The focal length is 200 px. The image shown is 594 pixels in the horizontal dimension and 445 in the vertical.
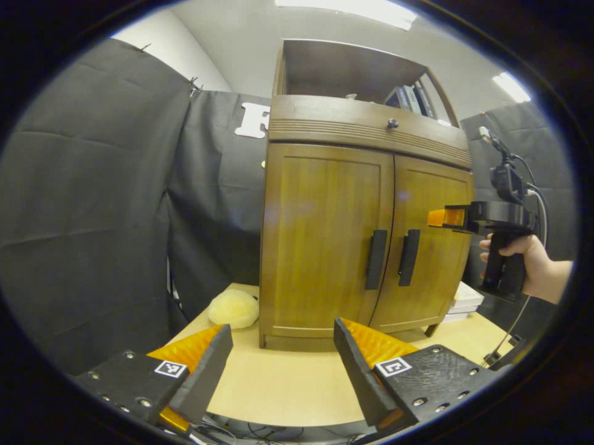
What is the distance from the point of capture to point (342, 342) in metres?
0.119

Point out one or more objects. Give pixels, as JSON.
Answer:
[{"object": "pale fuzzy ball", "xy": [234, 308]}, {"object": "tabletop", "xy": [288, 384]}, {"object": "shoe cabinet", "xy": [362, 235]}]

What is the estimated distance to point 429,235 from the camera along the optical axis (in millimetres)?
370

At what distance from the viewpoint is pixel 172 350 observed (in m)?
0.082

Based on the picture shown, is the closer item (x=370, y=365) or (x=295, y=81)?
(x=370, y=365)

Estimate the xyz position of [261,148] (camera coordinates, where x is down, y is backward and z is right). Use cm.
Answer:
(-48.4, -105.3, -19.8)

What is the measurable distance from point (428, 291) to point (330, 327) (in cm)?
26.0

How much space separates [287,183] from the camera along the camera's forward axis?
36.6cm

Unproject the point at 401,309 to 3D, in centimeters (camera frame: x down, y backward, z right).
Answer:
(23.3, -38.2, 25.5)

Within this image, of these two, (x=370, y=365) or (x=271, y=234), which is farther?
(x=271, y=234)

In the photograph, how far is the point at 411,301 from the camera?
15.01 inches

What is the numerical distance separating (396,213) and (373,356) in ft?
1.131

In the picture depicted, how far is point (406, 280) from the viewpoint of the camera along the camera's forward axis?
35.0 cm

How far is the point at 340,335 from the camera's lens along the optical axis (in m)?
0.128

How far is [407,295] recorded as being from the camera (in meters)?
0.380

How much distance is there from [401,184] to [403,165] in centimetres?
4.8

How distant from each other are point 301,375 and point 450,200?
2.013ft

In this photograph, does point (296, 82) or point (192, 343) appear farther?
point (296, 82)
